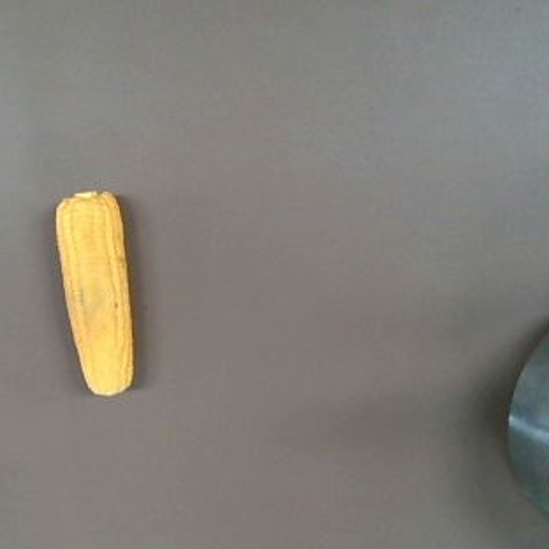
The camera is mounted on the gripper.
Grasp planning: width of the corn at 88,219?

4.6cm

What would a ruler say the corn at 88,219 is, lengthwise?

15.7cm

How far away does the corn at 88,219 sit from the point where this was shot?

49.9cm

